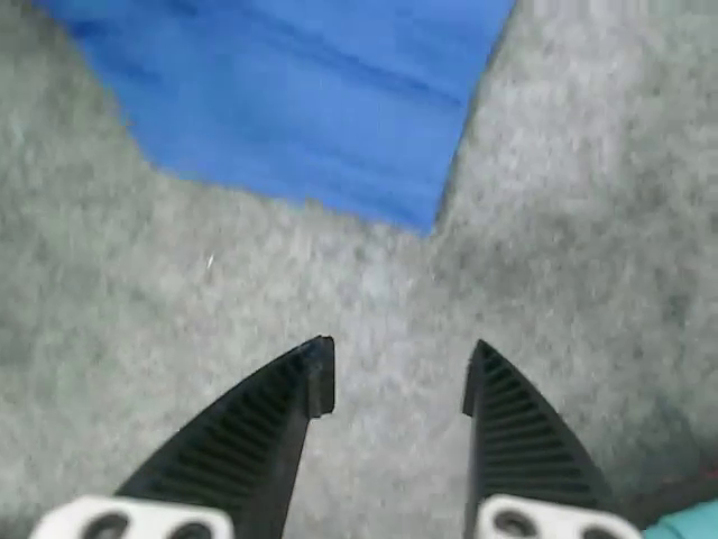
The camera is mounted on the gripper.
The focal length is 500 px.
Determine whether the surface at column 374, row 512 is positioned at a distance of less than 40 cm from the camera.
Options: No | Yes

Yes

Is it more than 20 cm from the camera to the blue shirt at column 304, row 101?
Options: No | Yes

No

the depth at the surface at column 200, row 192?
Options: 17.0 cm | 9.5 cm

17.0 cm

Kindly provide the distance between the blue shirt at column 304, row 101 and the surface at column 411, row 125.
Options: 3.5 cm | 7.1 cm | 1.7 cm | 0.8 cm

3.5 cm

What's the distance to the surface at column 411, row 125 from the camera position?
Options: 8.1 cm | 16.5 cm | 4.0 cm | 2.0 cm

16.5 cm

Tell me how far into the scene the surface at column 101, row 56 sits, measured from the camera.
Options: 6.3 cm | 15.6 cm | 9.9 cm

15.6 cm

